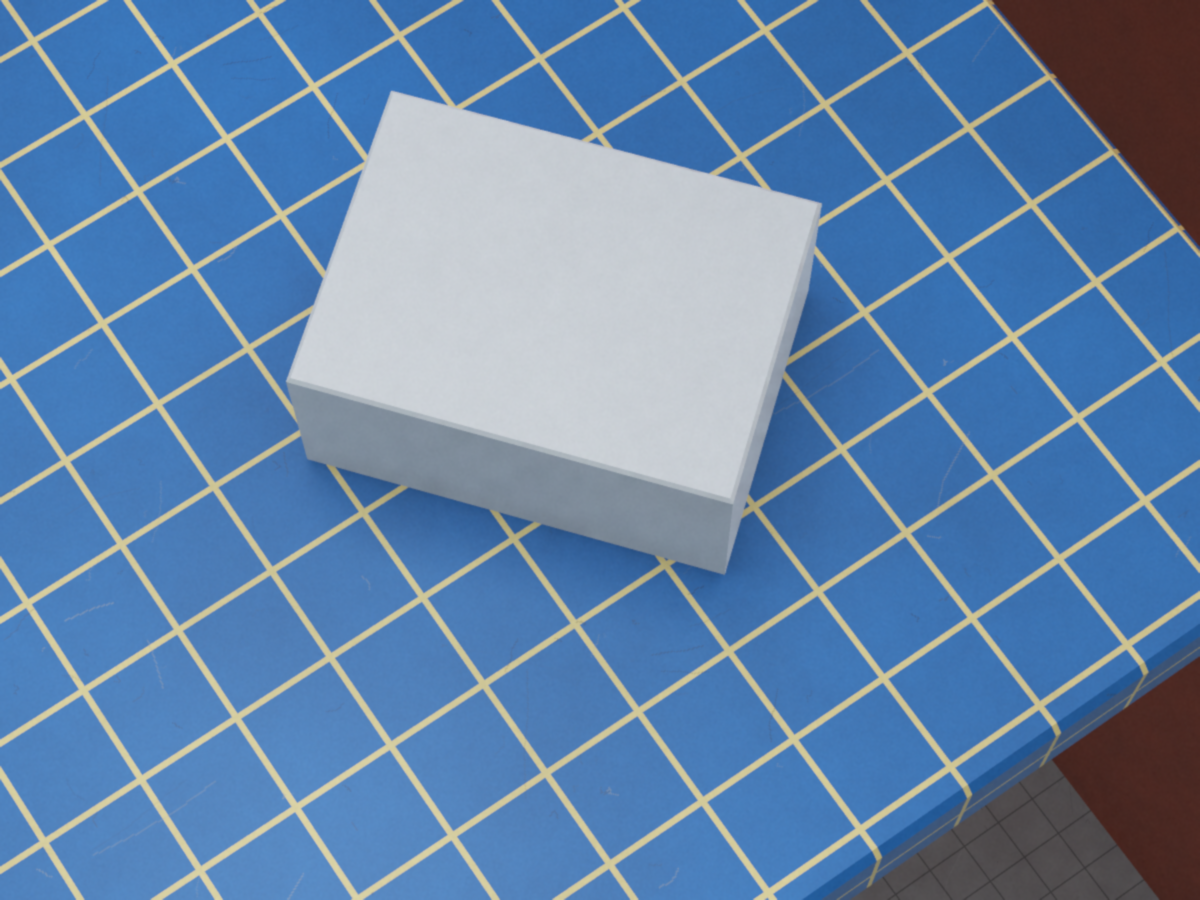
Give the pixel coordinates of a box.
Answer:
[554, 330]

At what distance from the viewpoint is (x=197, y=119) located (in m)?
0.650

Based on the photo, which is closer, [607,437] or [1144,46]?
[607,437]

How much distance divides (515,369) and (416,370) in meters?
0.020

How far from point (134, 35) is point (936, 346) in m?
0.197

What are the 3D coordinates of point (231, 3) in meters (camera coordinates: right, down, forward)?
(-0.085, -0.103, 0.660)

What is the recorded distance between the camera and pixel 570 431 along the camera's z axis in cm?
57.3

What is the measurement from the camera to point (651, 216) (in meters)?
0.590

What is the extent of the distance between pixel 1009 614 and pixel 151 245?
0.206m

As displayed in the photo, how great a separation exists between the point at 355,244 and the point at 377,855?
0.413ft

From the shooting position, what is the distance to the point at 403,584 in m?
0.609

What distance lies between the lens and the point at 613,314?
582 millimetres

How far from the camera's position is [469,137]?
0.597m

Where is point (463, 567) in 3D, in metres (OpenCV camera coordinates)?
(-0.029, 0.025, 0.611)

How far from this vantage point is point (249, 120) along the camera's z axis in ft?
2.131

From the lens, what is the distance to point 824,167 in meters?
0.645

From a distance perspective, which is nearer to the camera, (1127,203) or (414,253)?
(414,253)

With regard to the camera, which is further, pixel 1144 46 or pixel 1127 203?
pixel 1144 46
